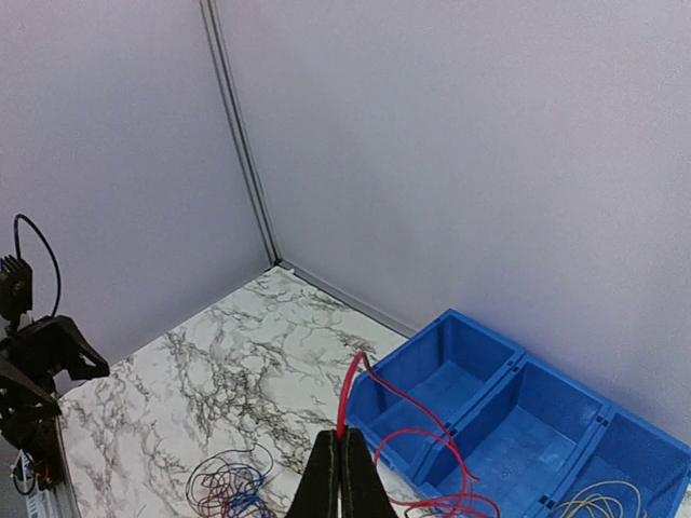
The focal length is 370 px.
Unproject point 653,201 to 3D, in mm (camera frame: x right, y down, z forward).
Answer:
(330, -57, 287)

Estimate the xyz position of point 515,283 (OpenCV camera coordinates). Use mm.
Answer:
(253, 38, 485)

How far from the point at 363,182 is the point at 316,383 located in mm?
368

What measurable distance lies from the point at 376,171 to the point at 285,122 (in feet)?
0.834

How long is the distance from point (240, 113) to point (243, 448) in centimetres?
74.7

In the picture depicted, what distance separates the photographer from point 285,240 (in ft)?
3.259

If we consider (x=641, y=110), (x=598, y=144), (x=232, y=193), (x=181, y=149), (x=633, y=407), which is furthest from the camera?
(x=232, y=193)

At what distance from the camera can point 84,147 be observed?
0.660m

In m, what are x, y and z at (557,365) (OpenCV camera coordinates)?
(0.334, 0.164, 0.480)

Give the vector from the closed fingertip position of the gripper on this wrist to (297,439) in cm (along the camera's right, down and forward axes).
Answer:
(-6.4, 24.6, 46.2)

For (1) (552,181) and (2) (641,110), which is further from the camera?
(1) (552,181)

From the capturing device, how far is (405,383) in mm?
572

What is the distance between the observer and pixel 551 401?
0.451 m

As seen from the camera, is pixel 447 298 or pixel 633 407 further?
pixel 447 298

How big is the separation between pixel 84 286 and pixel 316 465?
890 millimetres

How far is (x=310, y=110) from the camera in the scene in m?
0.656

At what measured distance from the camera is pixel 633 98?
0.853ft

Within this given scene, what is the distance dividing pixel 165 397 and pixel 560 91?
0.824 metres

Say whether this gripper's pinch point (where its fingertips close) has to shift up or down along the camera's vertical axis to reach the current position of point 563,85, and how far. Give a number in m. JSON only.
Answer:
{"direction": "up", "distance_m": 0.231}

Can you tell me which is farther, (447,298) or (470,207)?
(447,298)

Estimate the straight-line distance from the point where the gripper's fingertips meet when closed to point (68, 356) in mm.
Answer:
347

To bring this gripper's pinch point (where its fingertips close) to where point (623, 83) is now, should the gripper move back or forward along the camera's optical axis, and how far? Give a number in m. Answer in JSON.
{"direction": "forward", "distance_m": 0.167}

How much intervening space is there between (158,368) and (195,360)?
3.82 inches

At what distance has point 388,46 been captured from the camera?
45.9 cm

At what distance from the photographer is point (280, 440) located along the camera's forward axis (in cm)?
55.7

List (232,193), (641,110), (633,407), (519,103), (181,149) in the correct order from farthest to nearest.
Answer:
(232,193)
(181,149)
(633,407)
(519,103)
(641,110)

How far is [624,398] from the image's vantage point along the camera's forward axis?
0.397 m
